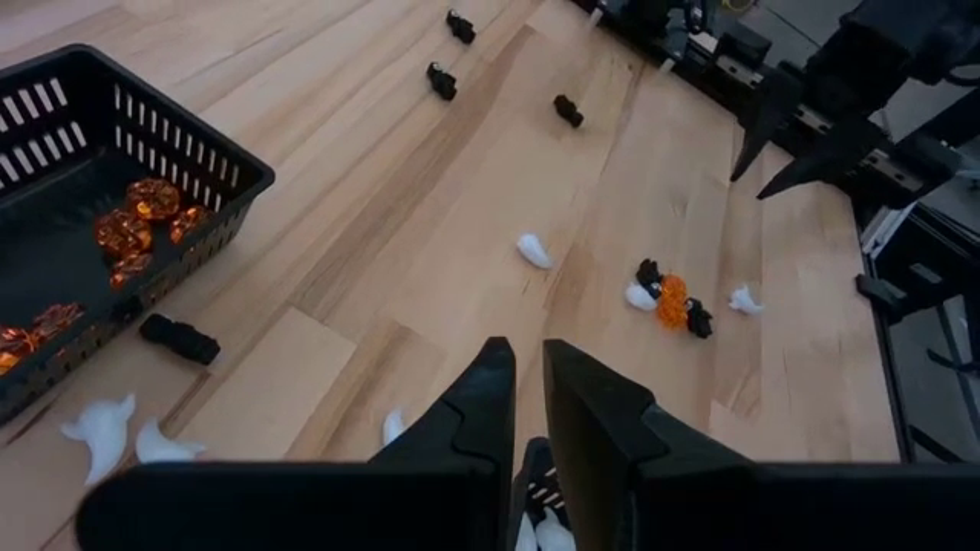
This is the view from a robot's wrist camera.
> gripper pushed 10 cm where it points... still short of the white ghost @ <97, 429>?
No
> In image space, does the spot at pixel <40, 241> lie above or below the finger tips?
Above
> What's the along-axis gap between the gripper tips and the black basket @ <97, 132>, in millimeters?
169 mm
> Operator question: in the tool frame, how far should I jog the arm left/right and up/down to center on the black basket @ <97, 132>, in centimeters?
Left: 21.7 cm and up: 4.1 cm
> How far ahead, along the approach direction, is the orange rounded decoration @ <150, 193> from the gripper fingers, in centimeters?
15.7 cm
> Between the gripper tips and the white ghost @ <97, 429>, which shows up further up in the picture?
The gripper tips
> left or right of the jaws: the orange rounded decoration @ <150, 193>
Left
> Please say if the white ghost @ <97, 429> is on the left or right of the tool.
Left
